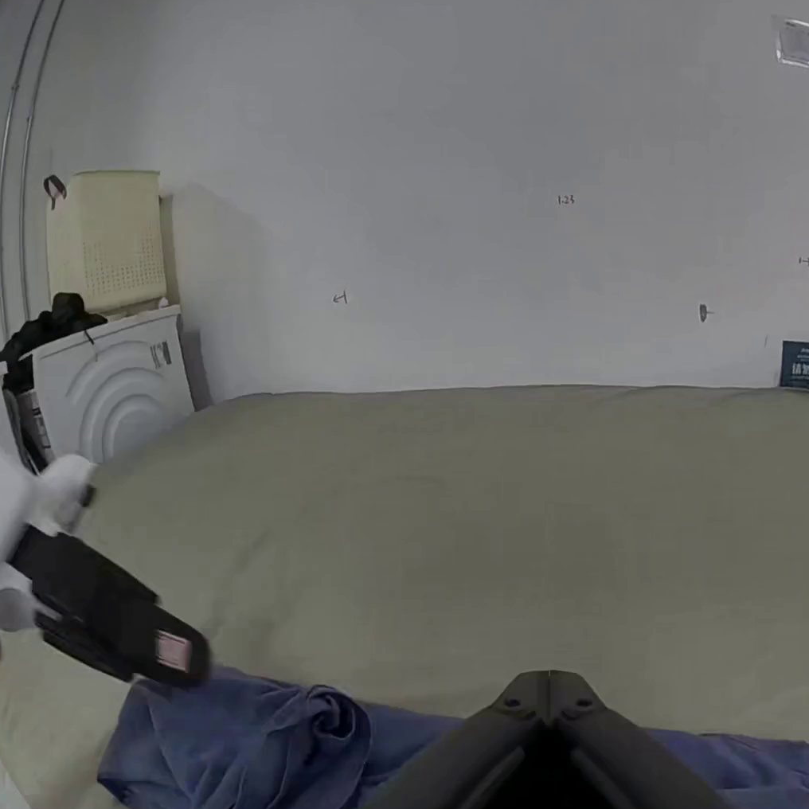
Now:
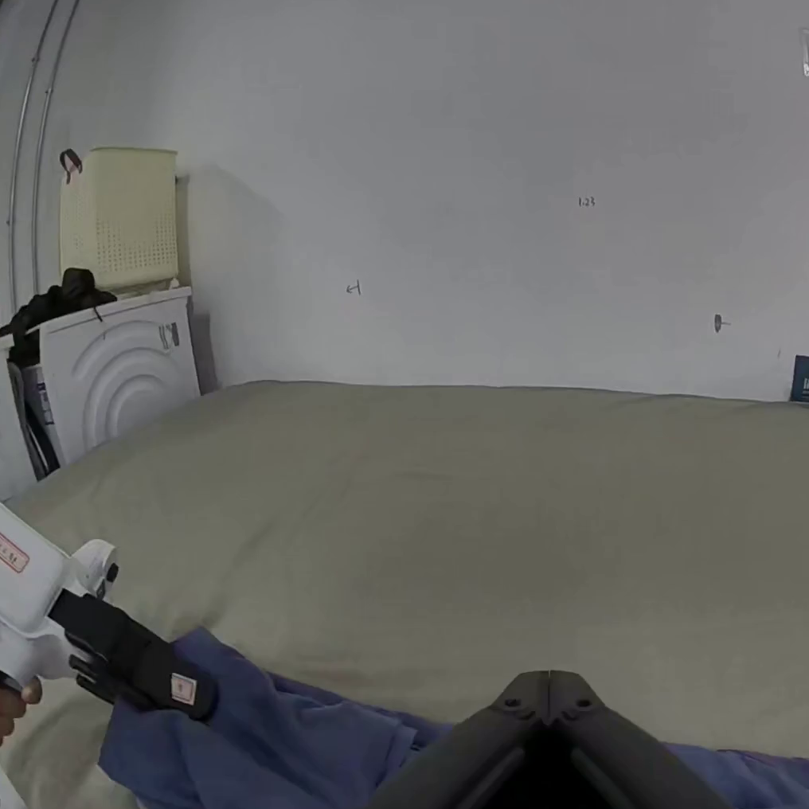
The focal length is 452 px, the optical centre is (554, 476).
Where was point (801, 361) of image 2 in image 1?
[788, 347]
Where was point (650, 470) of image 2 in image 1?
[638, 462]
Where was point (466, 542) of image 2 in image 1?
[455, 542]
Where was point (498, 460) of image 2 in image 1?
[487, 460]
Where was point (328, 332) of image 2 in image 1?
[317, 342]
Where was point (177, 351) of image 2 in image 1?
[170, 370]
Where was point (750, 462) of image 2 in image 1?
[738, 449]
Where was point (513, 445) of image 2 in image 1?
[502, 445]
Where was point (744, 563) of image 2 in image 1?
[732, 550]
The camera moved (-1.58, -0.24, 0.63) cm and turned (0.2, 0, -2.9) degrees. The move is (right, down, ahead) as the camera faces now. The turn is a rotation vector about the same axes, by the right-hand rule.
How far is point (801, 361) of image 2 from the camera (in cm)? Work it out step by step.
Same point in image 1: (788, 347)
Lens distortion: too large to triangulate
Depth by eye ≈ 104.3 cm
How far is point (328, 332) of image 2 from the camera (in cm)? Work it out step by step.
Same point in image 1: (317, 342)
Lens distortion: too large to triangulate
Depth by eye ≈ 117.0 cm
